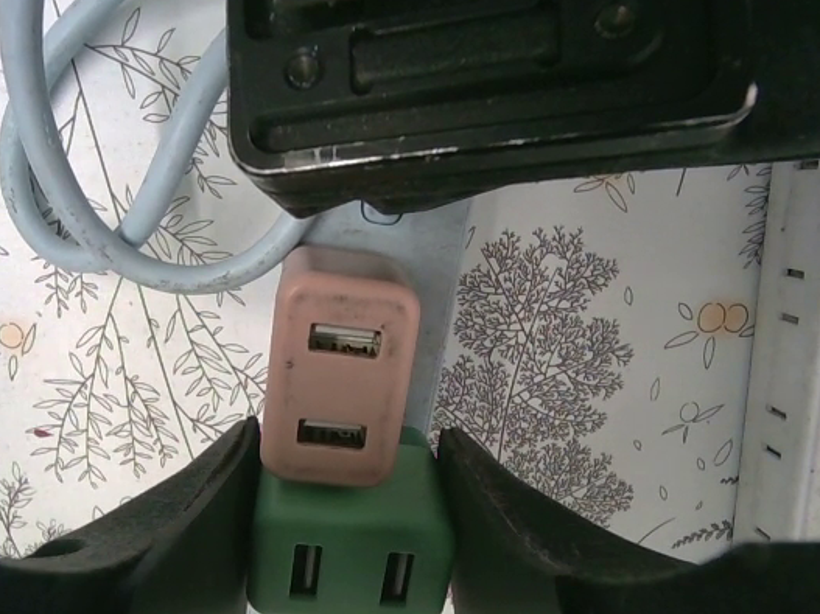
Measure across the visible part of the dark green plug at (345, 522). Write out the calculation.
Physical span ~ 3.7 cm
Opposite edges: (255, 517), (451, 530)
Span in the image = sqrt((451 - 255)**2 + (530 - 517)**2) = 196 px
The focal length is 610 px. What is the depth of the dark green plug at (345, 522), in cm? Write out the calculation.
Distance = focal length * physical span / span in the image = 610 * 3.7 / 196 = 11.5 cm
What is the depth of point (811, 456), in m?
0.173
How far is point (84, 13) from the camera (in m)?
0.152
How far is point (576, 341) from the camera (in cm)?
18.8
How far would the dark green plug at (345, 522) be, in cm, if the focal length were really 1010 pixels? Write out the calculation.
Distance = focal length * physical span / span in the image = 1010 * 3.7 / 196 = 19.1 cm
